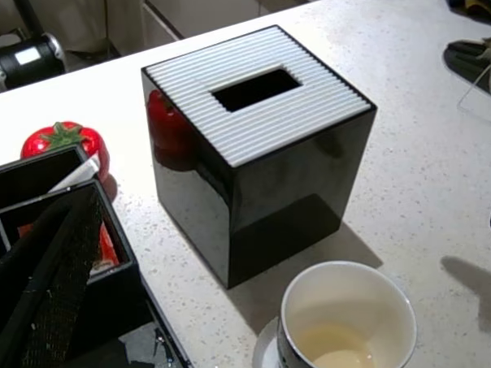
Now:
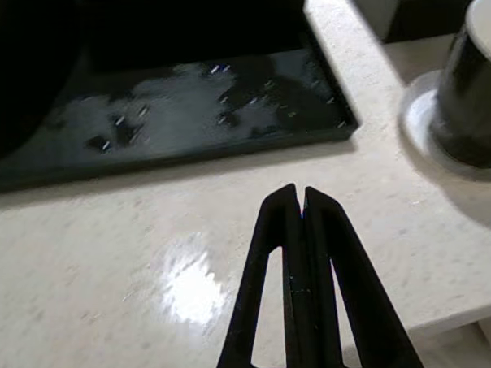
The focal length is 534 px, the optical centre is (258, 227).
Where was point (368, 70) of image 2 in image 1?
[218, 323]
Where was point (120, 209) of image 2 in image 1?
out of view
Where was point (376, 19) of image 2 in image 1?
[214, 269]
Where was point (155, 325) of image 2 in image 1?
out of view
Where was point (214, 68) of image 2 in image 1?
out of view
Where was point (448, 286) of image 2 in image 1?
out of view
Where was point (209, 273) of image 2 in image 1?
out of view
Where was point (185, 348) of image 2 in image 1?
out of view
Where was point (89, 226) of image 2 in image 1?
out of view
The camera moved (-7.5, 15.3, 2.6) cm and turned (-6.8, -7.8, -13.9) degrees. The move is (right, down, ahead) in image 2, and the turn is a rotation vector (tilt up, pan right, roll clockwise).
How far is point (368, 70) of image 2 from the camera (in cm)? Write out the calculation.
Same point in image 1: (218, 323)
Lens distortion: small
Corrected for the turn = (218, 323) rotated by (6.8, 7.8, 13.9) degrees = (276, 256)
Disparity in y = 256 - 70 = 186 px
Pixels from centre = 256 - 227 = 29 px
Depth = (focal length × move down - pixels from centre × move ahead) / disparity = (534 × 15.3 - 29 × 2.6) / 186 = (8170.2 - 75.4) / 186 = 8094.8 / 186 = 43.5 cm
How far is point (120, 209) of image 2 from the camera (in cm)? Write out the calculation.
Same point in image 1: out of view, so can't triangulate
Estimated depth ≈ 34.1 cm
